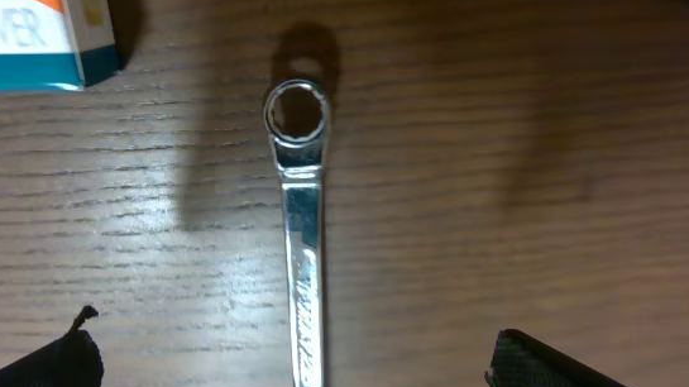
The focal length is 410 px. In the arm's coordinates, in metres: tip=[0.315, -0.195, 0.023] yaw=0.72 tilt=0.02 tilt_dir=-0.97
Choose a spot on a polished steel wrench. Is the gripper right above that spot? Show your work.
Polished steel wrench: pixel (300, 152)
Spot straight below the gripper: (292, 289)
Offset right in the image ≈ 0.002 m
Offset up in the image ≈ 0.045 m
Image right, in the arm's axes = (cos(yaw), sin(yaw)) = (cos(0.72), sin(0.72)) = (0.752, 0.659)
Image up, in the arm's axes = (-sin(yaw), cos(yaw)) = (-0.659, 0.752)
Move = offset right · image right + offset up · image up = 0.002 · (0.752, 0.659) + 0.045 · (-0.659, 0.752) = (-0.028, 0.035) m
New position = tip + move = (0.315, -0.195) + (-0.028, 0.035) = (0.287, -0.160) m
Length of the move = √((-0.028)² + 0.035²) = 0.045 m
Lined up (within 0.02 m)? 0.045 ≥ 0.02, so no
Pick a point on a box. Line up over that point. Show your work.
Box: pixel (15, 39)
Spot straight below the gripper: (292, 289)
Offset right in the image ≈ -0.053 m
Offset up in the image ≈ 0.068 m
Image right, in the arm's axes = (cos(yaw), sin(yaw)) = (cos(0.72), sin(0.72)) = (0.752, 0.659)
Image up, in the arm's axes = (-sin(yaw), cos(yaw)) = (-0.659, 0.752)
Move = offset right · image right + offset up · image up = -0.053 · (0.752, 0.659) + 0.068 · (-0.659, 0.752) = (-0.085, 0.016) m
New position = tip + move = (0.315, -0.195) + (-0.085, 0.016) = (0.230, -0.179) m
Length of the move = √((-0.085)² + 0.016²) = 0.086 m
Already lined up (within 0.02 m)? 0.086 ≥ 0.02, so no
